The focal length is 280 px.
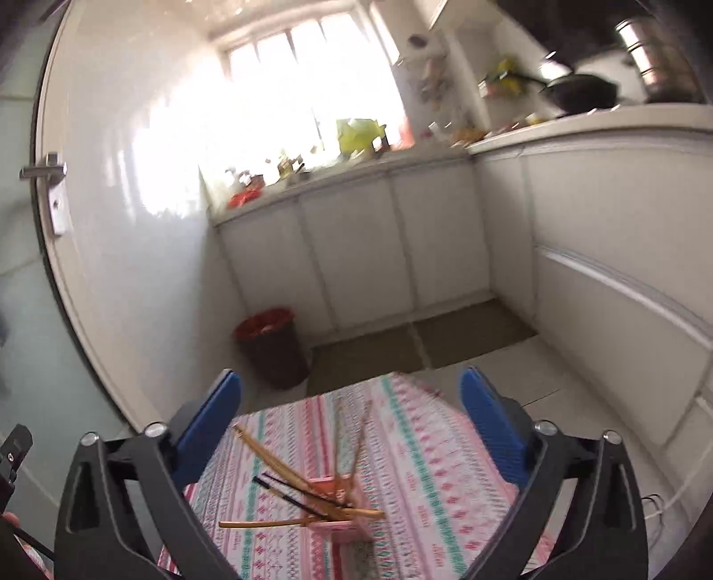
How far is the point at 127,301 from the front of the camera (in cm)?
55.6

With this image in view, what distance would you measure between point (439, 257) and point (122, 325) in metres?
1.235

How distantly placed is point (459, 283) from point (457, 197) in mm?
411

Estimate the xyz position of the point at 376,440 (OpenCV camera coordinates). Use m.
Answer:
(0.047, 0.279, 0.472)

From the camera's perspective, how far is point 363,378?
1.080m

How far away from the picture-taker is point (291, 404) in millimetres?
616

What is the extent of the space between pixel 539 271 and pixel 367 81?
1587 millimetres

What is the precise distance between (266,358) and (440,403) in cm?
77.0

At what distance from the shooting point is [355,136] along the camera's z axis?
1.263 m

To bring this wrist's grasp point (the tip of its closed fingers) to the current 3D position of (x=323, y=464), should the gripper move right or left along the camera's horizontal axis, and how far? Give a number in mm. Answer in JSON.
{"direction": "left", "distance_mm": 55}

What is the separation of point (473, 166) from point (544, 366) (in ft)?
2.908

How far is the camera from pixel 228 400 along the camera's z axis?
0.095 m

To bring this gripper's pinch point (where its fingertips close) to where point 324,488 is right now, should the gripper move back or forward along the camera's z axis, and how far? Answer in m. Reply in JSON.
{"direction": "forward", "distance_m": 0.180}

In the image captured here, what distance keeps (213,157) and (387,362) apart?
4.452 feet

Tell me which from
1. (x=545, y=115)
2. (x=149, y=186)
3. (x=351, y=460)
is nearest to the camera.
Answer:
(x=351, y=460)

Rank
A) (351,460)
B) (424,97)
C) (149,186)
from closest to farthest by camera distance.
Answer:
(351,460) < (149,186) < (424,97)

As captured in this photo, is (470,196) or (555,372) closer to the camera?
(555,372)

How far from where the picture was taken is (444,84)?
1328 millimetres

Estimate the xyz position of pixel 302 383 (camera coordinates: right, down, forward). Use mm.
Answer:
(-219, 392, 1150)

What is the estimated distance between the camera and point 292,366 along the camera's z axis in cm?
112.2

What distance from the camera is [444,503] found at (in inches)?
12.03

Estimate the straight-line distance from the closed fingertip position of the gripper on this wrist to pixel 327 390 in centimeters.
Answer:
100.8

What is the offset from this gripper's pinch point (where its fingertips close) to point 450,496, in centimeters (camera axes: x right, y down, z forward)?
(14.8, 27.0, 18.4)

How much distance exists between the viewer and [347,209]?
1133 millimetres

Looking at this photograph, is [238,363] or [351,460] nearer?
[351,460]

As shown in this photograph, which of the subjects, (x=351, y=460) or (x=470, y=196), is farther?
(x=470, y=196)

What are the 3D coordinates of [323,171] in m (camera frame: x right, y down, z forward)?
(-0.175, -0.744, 1.544)
